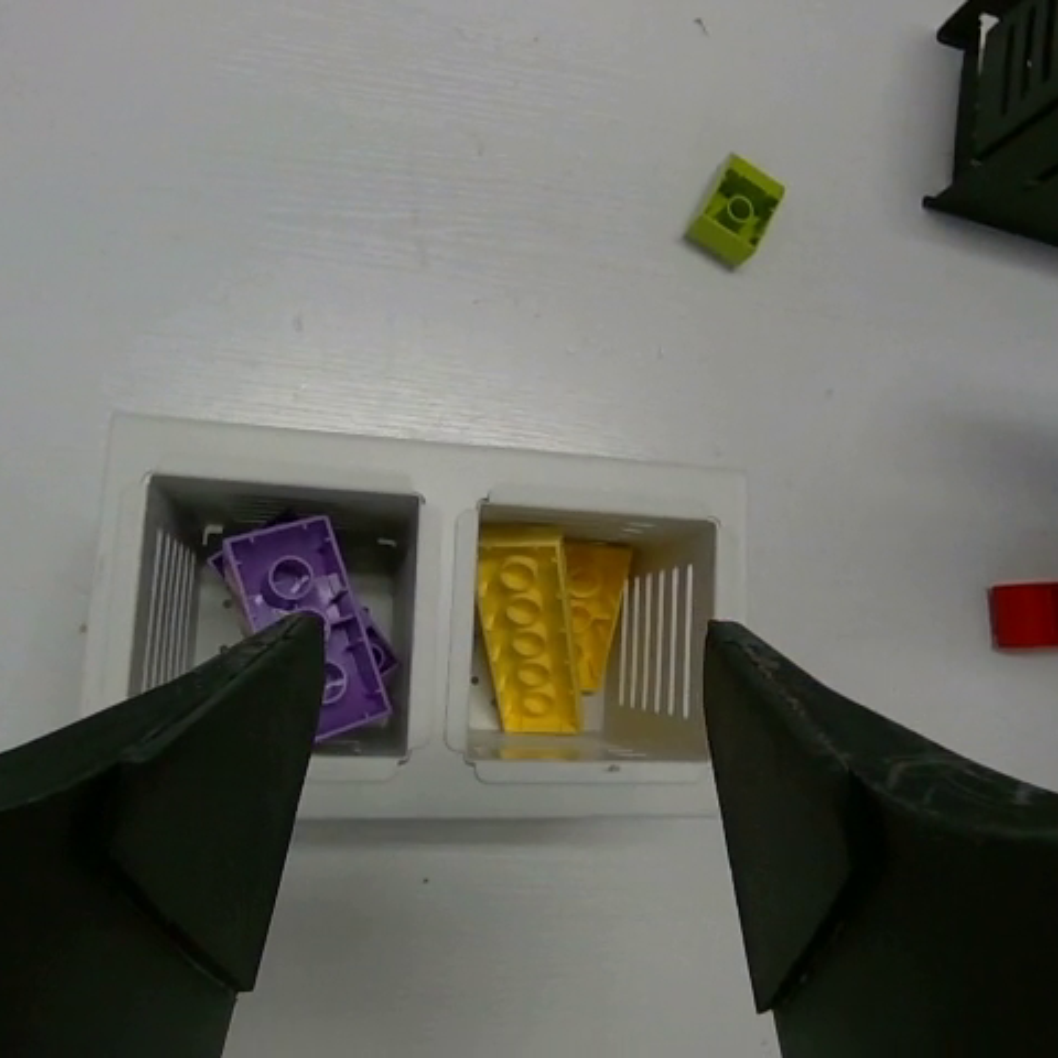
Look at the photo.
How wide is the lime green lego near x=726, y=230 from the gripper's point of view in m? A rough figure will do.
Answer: 0.03 m
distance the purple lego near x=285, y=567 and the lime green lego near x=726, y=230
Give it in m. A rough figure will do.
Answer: 0.27 m
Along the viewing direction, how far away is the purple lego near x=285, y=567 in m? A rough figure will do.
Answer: 0.26 m
